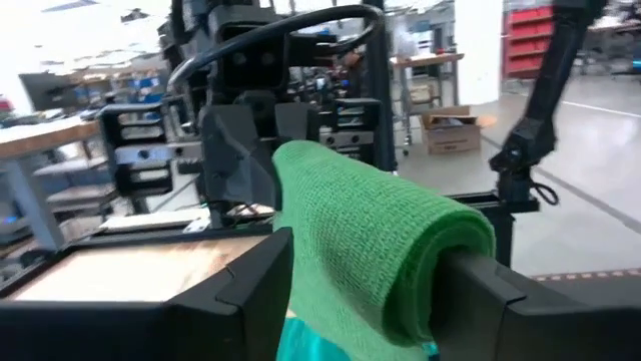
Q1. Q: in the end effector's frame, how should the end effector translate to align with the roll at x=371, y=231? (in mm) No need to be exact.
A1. right 4; up 11

